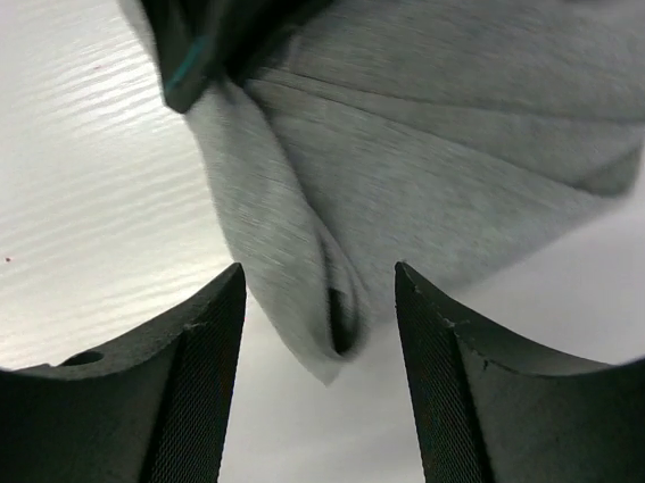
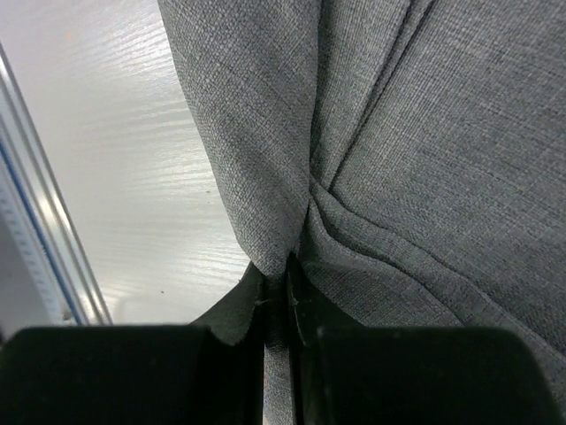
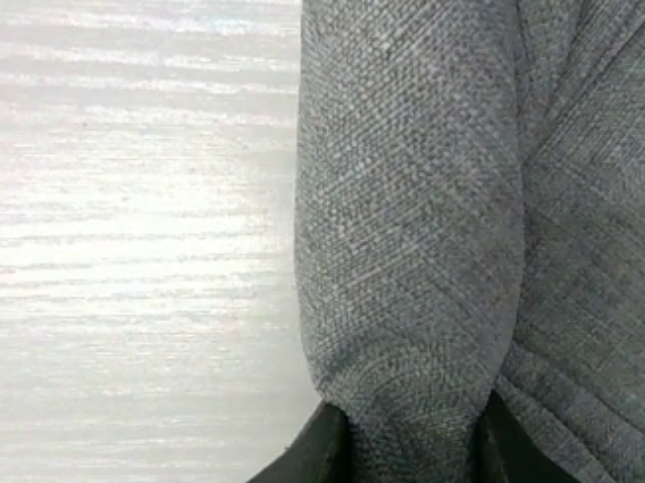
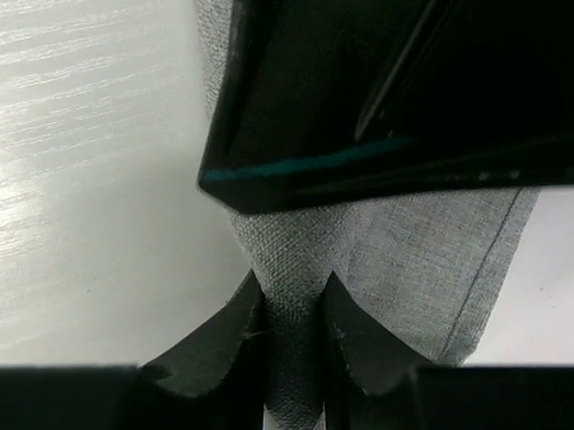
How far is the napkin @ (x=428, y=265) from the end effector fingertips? 2.3 inches
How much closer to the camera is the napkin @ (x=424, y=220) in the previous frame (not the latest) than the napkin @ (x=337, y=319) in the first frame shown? 3.0 inches
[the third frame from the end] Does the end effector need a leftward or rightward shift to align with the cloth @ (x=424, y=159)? Right
